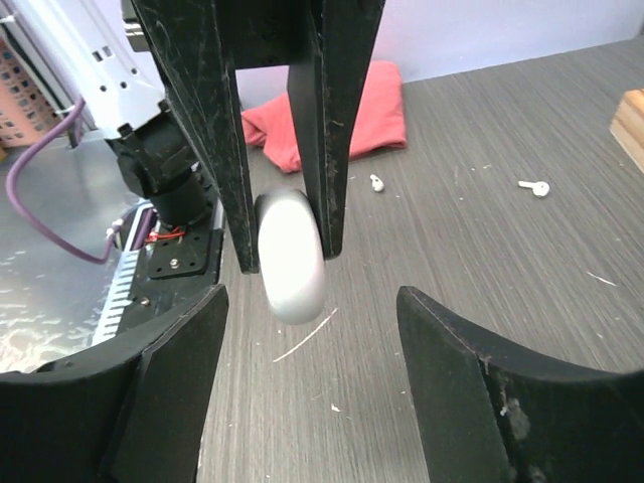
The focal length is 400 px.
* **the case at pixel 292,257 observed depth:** 121 millimetres.
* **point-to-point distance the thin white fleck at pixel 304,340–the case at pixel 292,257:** 265 millimetres.
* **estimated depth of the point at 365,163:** 528 millimetres.
